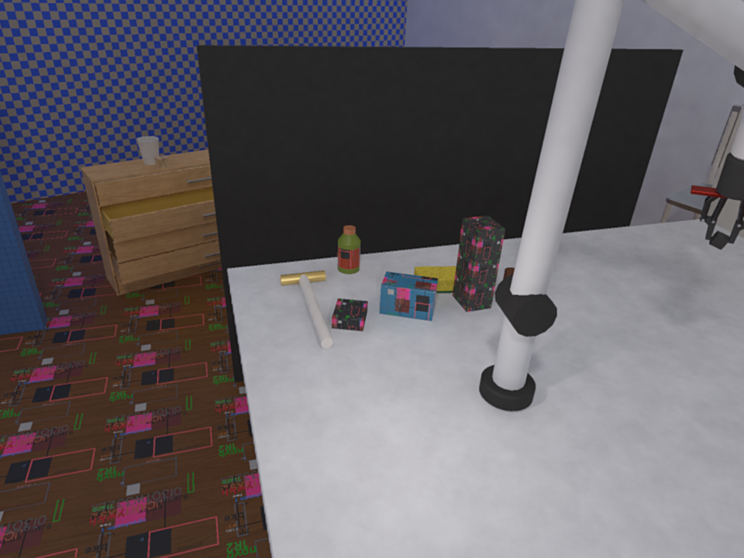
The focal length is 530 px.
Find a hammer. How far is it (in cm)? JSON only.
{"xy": [311, 301], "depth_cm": 120.6}
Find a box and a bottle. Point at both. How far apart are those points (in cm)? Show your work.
Box: at (477, 263), depth ≈ 117.6 cm
Bottle: at (349, 251), depth ≈ 133.9 cm
Gap in the image plane ≈ 29.4 cm
Depth gap = 133.9 - 117.6 = 16.3 cm
Distance = √(gap in the image plane² + depth gap²) = √(29.4² + 16.3²) = 33.6 cm
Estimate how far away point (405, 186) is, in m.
1.76
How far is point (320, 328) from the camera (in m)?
1.12
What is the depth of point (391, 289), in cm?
117.8
